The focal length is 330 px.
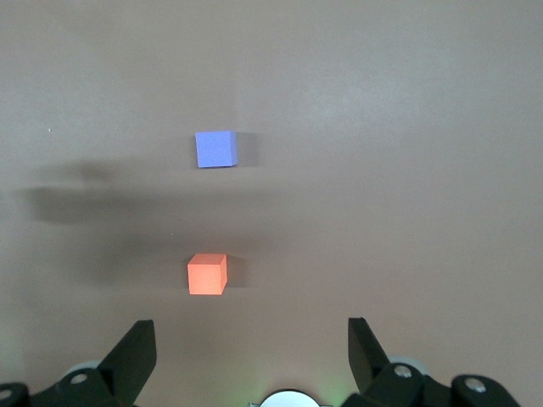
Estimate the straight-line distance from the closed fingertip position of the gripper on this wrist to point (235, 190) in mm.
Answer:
488

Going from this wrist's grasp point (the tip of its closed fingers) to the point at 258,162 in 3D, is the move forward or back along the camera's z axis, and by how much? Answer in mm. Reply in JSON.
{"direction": "forward", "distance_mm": 462}

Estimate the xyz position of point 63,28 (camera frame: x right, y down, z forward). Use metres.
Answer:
(-0.387, -0.325, 0.598)

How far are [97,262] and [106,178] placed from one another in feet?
0.603

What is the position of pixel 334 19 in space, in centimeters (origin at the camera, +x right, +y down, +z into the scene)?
(10.6, -32.1, 56.5)

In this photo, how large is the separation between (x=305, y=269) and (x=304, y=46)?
16.53 inches

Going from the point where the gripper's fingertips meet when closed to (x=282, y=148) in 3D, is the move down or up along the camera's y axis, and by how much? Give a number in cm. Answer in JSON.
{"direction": "up", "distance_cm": 16.5}

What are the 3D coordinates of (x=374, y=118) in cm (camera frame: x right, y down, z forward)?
(18.3, -15.7, 59.5)

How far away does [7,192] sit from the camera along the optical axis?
0.672m

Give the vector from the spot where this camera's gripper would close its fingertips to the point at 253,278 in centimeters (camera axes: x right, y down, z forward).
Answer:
(-3.1, 9.2, 51.2)

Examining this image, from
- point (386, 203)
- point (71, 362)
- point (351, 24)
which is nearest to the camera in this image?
point (351, 24)

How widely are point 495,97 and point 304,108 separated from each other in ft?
1.109

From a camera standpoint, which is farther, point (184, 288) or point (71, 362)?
point (71, 362)

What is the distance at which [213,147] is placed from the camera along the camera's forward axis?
0.564m

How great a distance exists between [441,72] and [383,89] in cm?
10.4

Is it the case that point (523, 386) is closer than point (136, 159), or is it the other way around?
point (136, 159)

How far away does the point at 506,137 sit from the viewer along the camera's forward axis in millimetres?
586

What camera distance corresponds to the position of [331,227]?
64.2 centimetres

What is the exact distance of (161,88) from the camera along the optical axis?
0.609 m

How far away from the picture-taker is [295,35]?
574 millimetres

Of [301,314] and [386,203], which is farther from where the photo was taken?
[301,314]

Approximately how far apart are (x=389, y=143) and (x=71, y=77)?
2.000 feet

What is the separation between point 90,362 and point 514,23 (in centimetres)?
107.8

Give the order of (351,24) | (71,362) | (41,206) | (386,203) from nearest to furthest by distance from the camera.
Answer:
(351,24) < (386,203) < (41,206) < (71,362)

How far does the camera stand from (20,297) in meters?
0.721

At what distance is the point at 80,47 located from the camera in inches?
23.74

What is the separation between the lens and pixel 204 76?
1.967 ft
